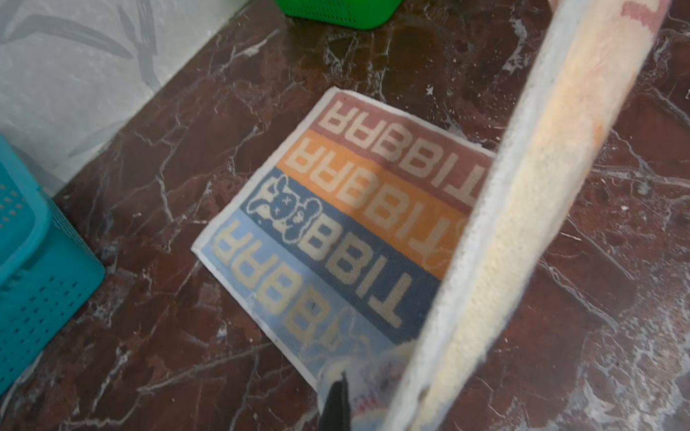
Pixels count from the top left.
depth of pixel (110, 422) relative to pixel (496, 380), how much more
2.6 inches
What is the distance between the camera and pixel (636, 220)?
10.4 inches
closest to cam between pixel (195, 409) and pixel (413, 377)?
pixel (413, 377)
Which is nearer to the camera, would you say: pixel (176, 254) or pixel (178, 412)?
pixel (178, 412)
